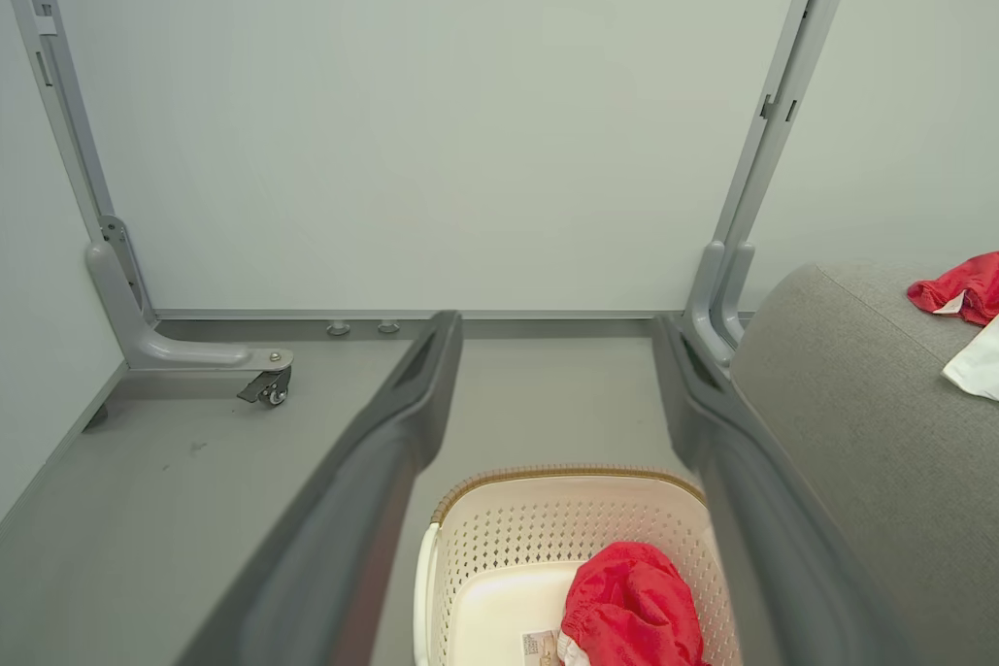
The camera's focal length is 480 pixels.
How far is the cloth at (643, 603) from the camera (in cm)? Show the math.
Physical size: about 12.7 cm
Edges: (566, 603), (693, 603)
Size in the image = 693 - 566 = 127 px
Distance from the camera = focal length * physical size / size in the image = 480 * 12.7 / 127 = 48.0 cm
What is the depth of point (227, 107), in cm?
61.4
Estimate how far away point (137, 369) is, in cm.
63.6
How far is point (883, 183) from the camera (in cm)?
89.9
